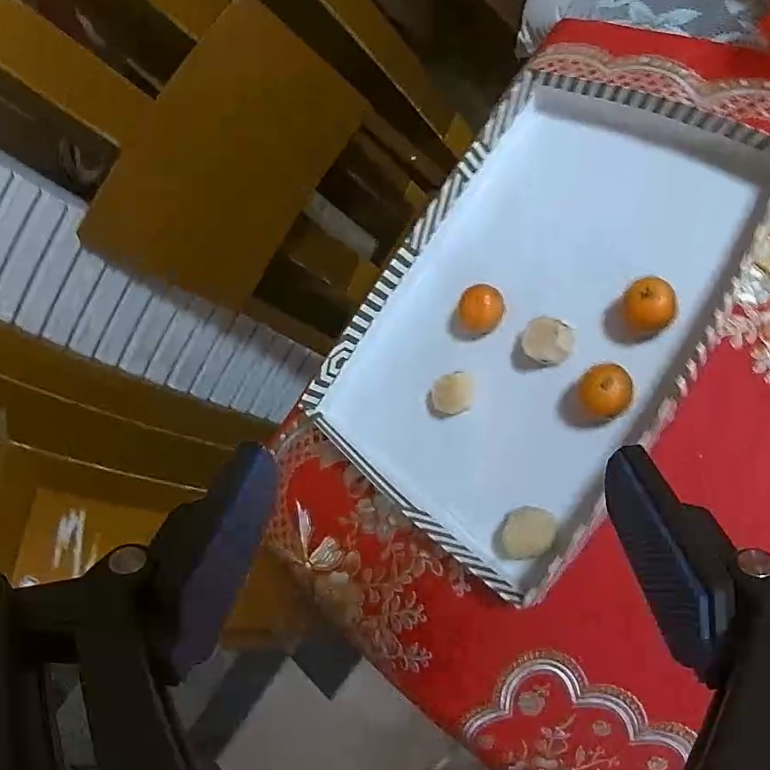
<question>is the orange seen at (607, 388) over 0.02 meters wide
1) No
2) Yes</question>
<answer>2) Yes</answer>
<question>Which one is farther, camera-wise: the white tray seen at (587, 188) or the orange seen at (607, 388)?
1) the orange
2) the white tray</question>
<answer>2) the white tray</answer>
<question>Between the orange seen at (607, 388) and the white tray seen at (587, 188), what's the distance?
1) 0.161 meters
2) 0.380 meters
3) 0.247 meters</question>
<answer>1) 0.161 meters</answer>
